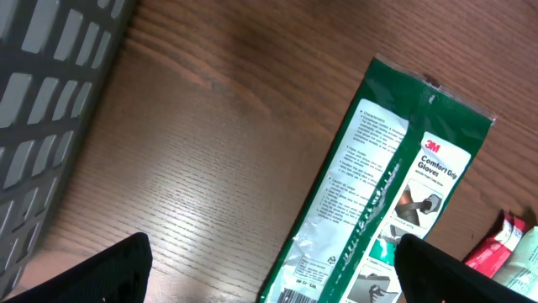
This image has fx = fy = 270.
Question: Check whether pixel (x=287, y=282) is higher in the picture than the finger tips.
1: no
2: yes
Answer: 1

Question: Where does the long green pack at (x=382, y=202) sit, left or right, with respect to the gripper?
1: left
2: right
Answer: 2

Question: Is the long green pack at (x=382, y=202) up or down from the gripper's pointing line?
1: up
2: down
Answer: 2

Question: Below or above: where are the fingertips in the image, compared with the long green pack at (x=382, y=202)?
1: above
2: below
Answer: 2

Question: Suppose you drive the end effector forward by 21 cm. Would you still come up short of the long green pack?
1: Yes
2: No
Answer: 2

